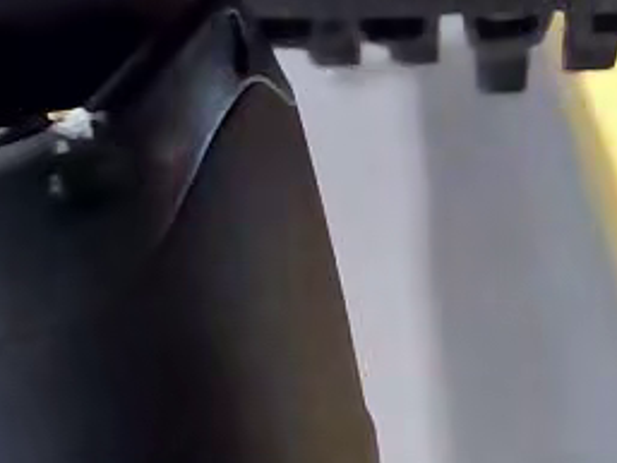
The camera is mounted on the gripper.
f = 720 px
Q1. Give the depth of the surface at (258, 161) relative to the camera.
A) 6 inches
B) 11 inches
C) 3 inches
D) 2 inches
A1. C

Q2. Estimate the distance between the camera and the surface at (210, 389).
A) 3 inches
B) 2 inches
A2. A

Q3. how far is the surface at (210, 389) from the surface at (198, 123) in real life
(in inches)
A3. 1 inch.

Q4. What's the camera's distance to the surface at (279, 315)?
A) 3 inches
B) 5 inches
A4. A

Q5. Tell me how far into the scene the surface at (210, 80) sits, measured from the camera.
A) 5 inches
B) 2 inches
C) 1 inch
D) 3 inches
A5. D

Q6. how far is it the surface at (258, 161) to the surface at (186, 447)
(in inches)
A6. 1 inch.

